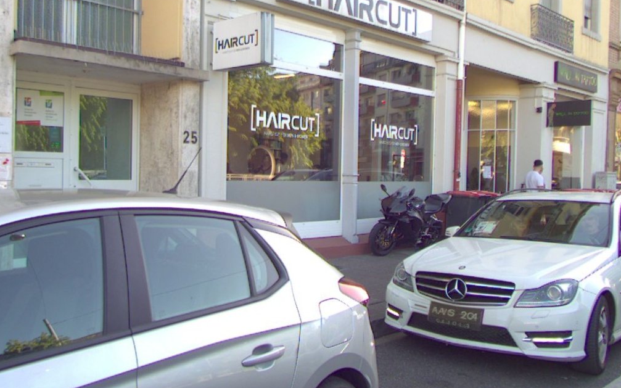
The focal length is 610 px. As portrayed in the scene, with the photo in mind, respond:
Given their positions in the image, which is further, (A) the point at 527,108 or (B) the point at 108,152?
(A) the point at 527,108

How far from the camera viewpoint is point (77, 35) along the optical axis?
727 cm

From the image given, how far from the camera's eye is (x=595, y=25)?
62.0 feet

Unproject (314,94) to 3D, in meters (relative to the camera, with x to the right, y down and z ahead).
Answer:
(0.04, -1.62, 10.39)

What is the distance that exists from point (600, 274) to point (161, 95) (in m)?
5.17

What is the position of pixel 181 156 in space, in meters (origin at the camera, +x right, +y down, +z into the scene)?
(-1.64, -0.45, 7.55)

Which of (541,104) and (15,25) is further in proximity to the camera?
(541,104)

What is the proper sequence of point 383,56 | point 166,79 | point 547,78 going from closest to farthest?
point 166,79 → point 383,56 → point 547,78

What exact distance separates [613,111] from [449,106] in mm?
9586

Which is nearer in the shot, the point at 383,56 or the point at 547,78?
the point at 383,56

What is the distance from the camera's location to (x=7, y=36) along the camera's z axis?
18.8 feet

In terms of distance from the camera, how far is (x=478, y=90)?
16.3 meters

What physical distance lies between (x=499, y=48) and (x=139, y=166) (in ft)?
30.1

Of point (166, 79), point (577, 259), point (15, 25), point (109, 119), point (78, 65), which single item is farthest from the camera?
point (109, 119)

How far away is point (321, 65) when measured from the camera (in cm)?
985

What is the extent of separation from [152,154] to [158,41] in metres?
1.42

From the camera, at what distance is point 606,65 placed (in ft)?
62.4

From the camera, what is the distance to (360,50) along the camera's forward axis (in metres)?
10.3

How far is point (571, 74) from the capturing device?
16892mm

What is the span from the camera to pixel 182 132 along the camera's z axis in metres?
7.54

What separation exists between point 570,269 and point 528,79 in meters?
12.0

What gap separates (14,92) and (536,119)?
1356cm

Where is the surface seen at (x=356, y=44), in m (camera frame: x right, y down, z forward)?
(0.72, -2.37, 10.26)
